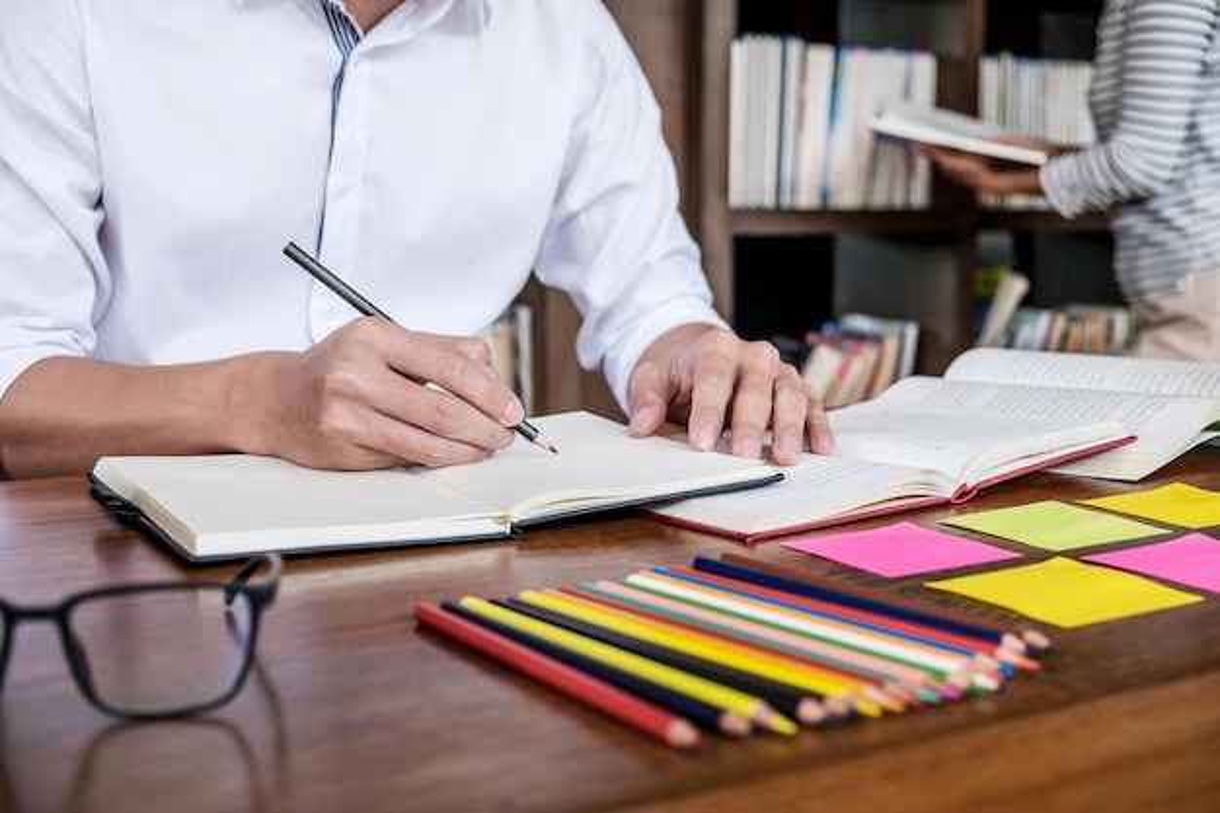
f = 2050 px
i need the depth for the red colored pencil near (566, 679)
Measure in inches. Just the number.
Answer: 28.6
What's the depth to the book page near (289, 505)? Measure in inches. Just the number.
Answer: 38.0
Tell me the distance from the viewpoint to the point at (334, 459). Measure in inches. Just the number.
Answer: 41.8
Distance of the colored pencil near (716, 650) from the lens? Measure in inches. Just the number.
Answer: 29.0
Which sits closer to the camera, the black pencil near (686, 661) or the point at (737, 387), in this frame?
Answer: black pencil near (686, 661)
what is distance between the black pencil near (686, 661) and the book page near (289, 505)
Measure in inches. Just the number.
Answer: 11.9
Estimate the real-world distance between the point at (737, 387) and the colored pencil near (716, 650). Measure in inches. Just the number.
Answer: 19.3
